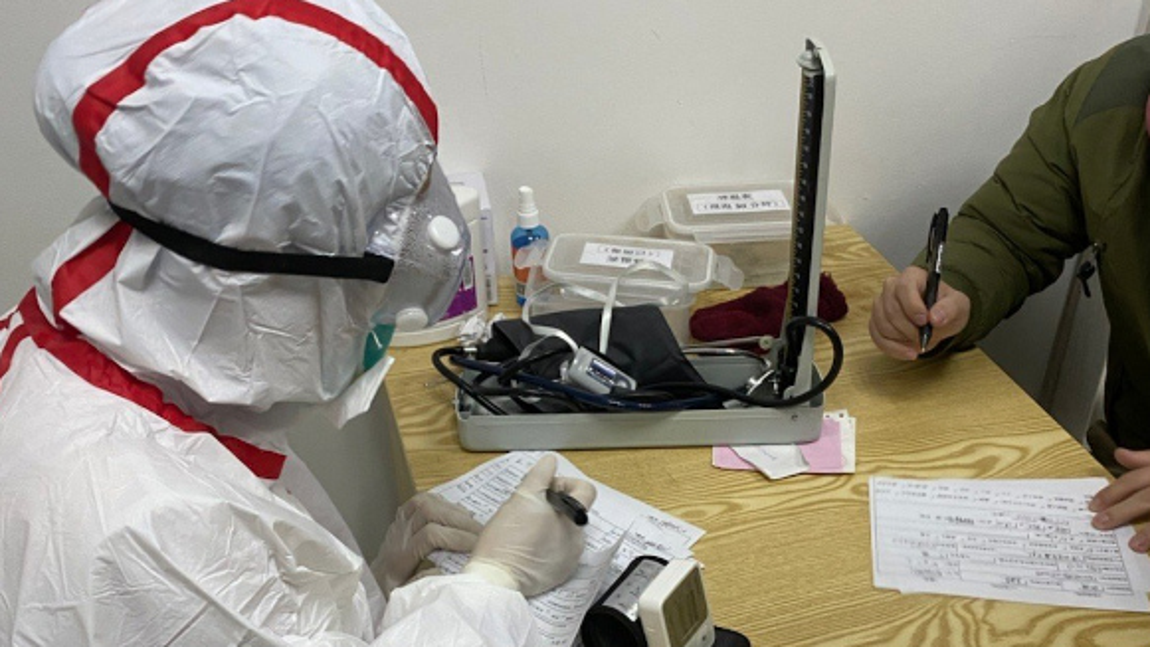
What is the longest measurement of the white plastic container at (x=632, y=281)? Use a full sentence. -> At its longest, the white plastic container at (x=632, y=281) measures roughly 0.21 m.
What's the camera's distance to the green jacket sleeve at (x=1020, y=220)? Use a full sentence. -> Looking through the camera, the green jacket sleeve at (x=1020, y=220) is about 1.49 m away.
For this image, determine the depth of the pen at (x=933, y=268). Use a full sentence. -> The pen at (x=933, y=268) is at a depth of 1.35 m.
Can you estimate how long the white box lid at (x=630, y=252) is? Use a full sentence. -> The length of the white box lid at (x=630, y=252) is about 0.20 m.
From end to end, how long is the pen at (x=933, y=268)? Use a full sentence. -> Based on the photo, the length of the pen at (x=933, y=268) is estimated at 0.13 m.
